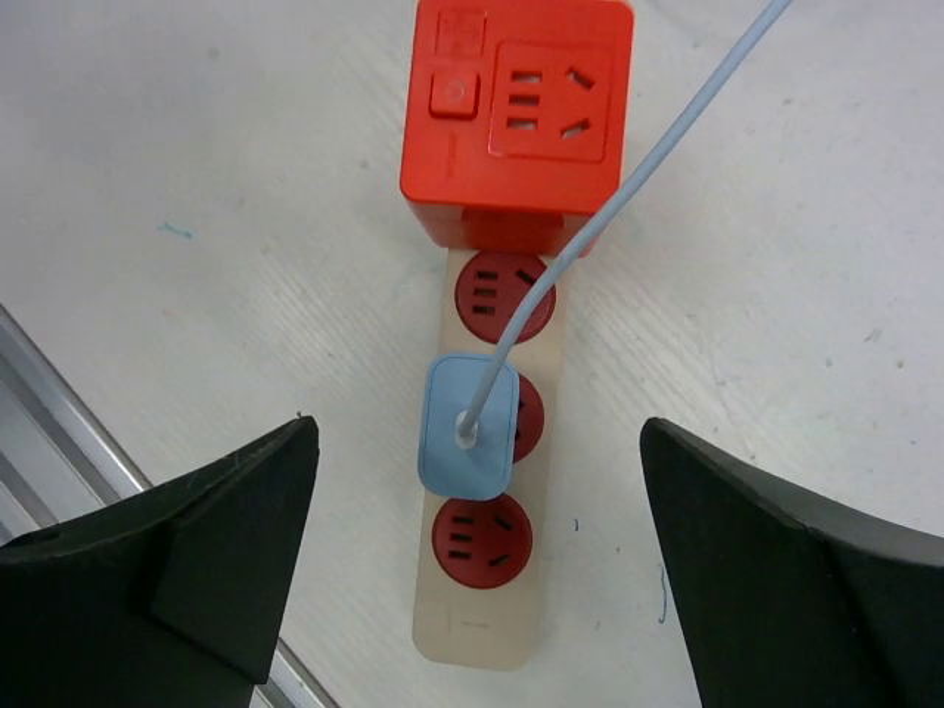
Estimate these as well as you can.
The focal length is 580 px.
Input: From the gripper's fingertips, what is the position of the beige power strip, in inches? Axes: x right, y down, z forward.
Output: [-0.2, 3.1, 2.5]
Input: Position of the red cube adapter w.r.t. the fingertips, camera axes x right, y down, z forward, in inches.
Output: [0.4, -3.6, 0.1]
